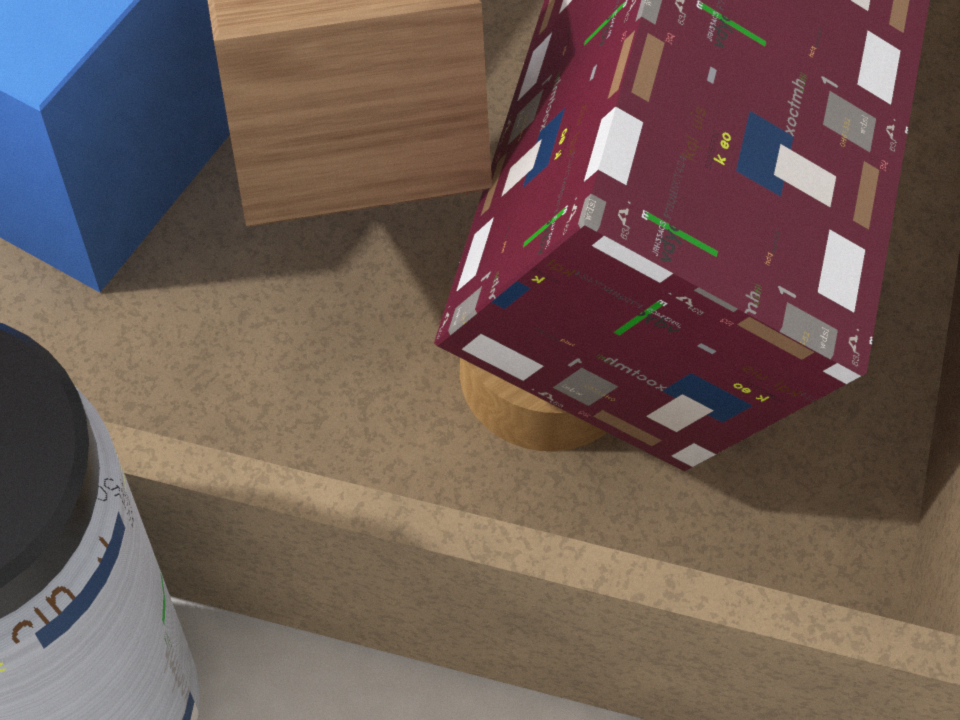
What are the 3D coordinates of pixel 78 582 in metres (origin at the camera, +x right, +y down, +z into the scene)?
(-0.072, 0.040, 0.307)

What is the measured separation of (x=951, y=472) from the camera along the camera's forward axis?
0.43 meters

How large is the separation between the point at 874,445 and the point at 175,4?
219 millimetres

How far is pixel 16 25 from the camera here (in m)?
0.42

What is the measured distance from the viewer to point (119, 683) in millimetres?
350

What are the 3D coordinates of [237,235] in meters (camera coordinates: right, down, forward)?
(-0.069, -0.036, 0.493)

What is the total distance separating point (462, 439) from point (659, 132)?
12.2 centimetres

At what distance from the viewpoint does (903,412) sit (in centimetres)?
47.1

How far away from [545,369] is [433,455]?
62 mm

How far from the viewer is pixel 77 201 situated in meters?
0.45

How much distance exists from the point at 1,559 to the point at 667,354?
164mm

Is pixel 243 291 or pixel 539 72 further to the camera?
pixel 243 291

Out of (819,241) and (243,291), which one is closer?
(819,241)

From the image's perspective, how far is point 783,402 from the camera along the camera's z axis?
15.58 inches

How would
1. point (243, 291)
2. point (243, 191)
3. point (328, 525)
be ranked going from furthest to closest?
point (243, 291), point (243, 191), point (328, 525)

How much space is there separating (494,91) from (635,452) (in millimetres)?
126

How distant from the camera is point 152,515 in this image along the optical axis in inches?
15.60

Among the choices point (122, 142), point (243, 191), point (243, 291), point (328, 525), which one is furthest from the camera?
point (243, 291)

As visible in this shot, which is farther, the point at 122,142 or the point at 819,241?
the point at 122,142

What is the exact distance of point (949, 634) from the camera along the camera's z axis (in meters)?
0.36

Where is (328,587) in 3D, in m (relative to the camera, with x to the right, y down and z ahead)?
(-0.036, 0.054, 0.407)

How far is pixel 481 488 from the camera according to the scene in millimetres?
457

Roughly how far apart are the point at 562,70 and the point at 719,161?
0.06 m
